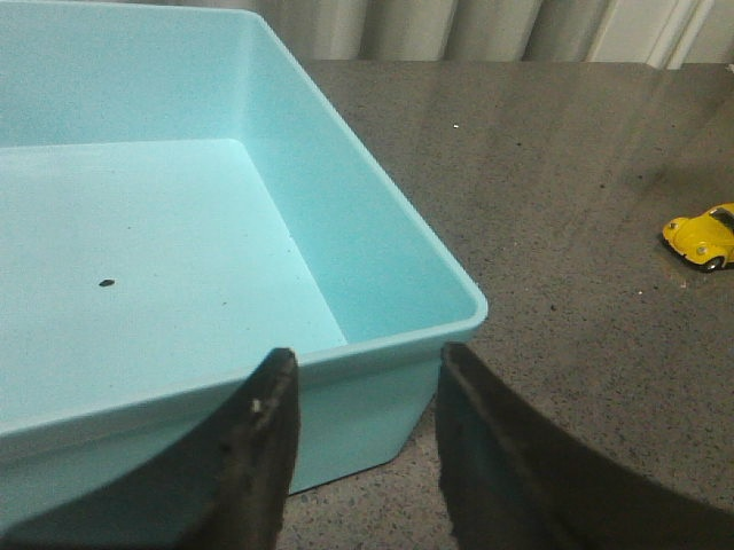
Does dragging the box near (200, 220) rightward take it away from the middle of the image?
Options: yes | no
no
Pulling the box near (200, 220) toward the side edge of the photo it's farthest from: right or left?
Options: left | right
right
